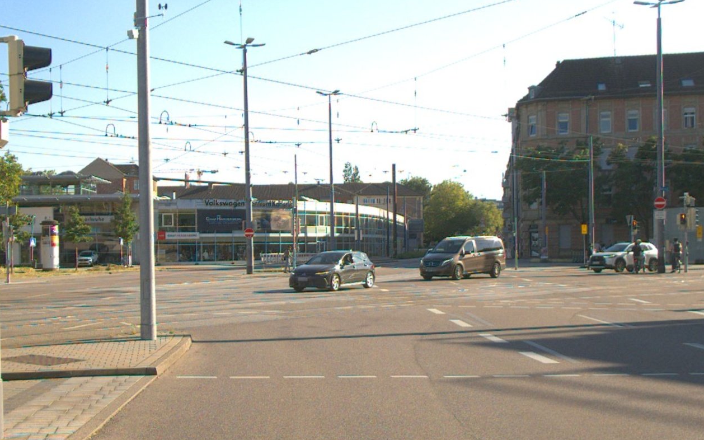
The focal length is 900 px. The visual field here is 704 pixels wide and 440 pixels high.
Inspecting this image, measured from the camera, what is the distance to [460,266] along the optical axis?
42622mm

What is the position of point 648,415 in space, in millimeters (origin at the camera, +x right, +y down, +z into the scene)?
(2932, 1847, 9153)

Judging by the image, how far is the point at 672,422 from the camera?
8771mm

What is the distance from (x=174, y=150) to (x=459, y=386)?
2621cm

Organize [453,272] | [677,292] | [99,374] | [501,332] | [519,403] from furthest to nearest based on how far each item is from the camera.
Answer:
[453,272] → [677,292] → [501,332] → [99,374] → [519,403]

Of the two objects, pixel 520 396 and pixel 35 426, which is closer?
pixel 35 426

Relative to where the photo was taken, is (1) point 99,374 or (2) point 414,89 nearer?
(1) point 99,374

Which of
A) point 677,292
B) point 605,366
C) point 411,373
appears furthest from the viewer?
point 677,292

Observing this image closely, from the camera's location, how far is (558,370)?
40.9 feet

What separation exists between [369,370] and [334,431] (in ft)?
14.0

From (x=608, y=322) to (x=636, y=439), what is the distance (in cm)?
1292

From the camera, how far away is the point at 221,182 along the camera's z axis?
56248mm

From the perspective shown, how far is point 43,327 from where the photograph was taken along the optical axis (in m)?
18.3

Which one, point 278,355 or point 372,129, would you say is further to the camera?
point 372,129

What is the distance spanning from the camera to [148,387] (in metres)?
10.2

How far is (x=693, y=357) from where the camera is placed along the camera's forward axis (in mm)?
14232

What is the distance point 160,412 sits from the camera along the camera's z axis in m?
8.65

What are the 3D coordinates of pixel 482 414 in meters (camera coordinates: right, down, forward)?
(1.27, 1.81, 8.90)

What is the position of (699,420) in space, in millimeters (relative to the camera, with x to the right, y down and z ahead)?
(3286, 1816, 8763)

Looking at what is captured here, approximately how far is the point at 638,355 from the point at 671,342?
7.96 ft

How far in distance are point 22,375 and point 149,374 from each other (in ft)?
5.04

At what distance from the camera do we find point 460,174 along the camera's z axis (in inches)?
2397

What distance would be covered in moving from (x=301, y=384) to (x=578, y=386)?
131 inches
